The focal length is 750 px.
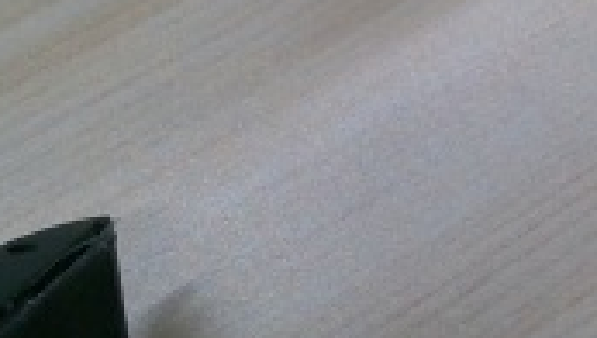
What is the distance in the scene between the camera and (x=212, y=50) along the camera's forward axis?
125mm

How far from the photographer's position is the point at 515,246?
0.340ft

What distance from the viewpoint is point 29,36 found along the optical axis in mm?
131

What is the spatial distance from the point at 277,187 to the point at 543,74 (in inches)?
1.77

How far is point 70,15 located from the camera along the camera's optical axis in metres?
0.131

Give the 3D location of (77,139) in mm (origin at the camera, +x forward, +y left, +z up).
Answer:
(122, 33, 4)

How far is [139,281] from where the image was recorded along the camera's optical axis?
11.1cm

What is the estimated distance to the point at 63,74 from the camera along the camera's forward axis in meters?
0.127

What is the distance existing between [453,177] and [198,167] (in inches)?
1.51

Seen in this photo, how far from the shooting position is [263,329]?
0.344 ft

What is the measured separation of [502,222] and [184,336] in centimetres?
4.7

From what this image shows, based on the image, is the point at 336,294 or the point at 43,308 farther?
the point at 336,294

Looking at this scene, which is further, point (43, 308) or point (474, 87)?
point (474, 87)

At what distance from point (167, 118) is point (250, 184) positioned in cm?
1.8

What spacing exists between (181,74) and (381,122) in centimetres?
3.3

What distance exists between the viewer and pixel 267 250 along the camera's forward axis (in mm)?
110

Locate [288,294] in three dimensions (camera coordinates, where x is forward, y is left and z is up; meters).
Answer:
(0.106, 0.001, -0.018)

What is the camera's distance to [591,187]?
0.105m

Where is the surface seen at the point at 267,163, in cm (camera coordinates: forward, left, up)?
(11.5, 0.4, 0.1)
